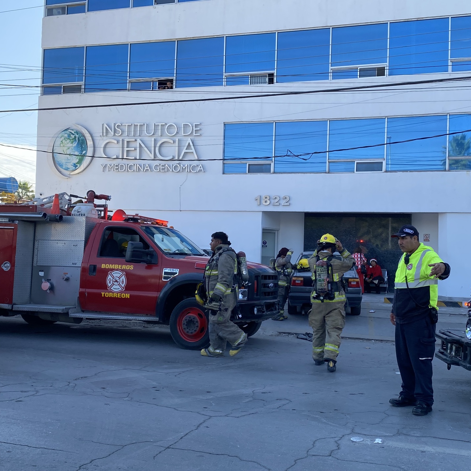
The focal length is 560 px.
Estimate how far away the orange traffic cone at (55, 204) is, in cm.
984.4
